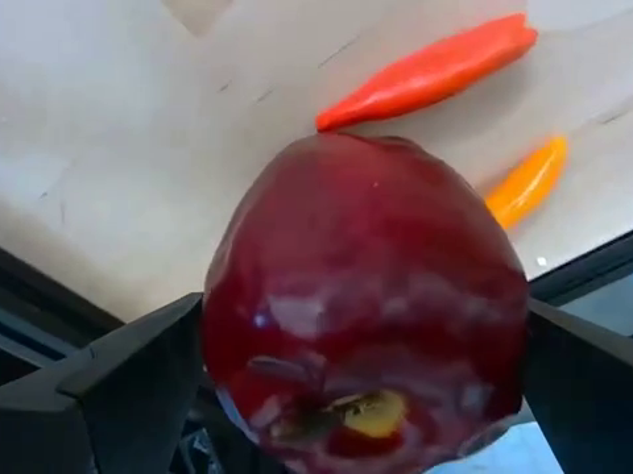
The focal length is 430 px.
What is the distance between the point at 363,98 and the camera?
118mm

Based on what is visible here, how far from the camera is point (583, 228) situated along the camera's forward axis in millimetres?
152

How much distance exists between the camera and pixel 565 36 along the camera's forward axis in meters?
0.112

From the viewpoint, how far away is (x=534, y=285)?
0.170 metres

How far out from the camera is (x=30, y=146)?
0.431 ft

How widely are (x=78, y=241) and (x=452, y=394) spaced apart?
0.138 m

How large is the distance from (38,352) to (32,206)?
0.207 feet

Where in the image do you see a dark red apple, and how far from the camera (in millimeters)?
(367, 302), 73 millimeters

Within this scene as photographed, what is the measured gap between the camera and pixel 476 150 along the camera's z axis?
0.133 metres

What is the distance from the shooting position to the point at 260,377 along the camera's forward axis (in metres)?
0.080

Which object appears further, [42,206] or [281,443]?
[42,206]

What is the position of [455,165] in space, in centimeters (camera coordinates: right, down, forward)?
(4.4, -2.3, 13.6)

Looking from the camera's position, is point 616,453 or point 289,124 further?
point 289,124

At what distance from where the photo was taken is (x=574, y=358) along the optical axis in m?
0.079

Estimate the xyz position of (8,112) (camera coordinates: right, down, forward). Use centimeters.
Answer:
(-9.0, -3.6, 12.4)

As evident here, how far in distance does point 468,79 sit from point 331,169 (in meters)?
0.050

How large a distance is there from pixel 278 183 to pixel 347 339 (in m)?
0.041

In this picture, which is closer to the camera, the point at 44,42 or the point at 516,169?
the point at 44,42
